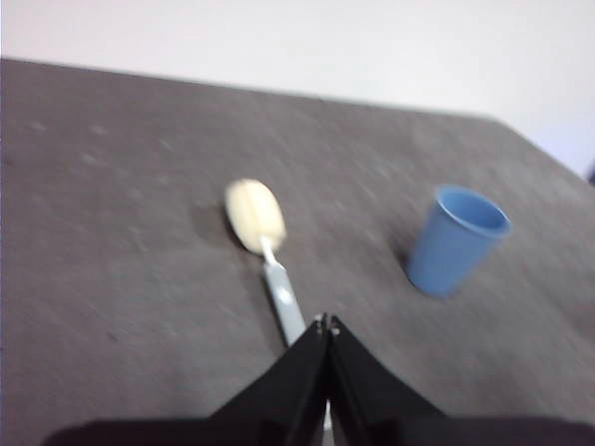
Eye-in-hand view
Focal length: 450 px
(1) Suppose the cup at 464,226 gets carried past the grey handle at 292,319 to its far side. Would it go right or left across the image?
Solution: Left.
(2) Someone behind the camera is looking at the cup at 464,226. Which way should they turn their head to see the grey handle at 292,319, left or right?
Solution: Left.
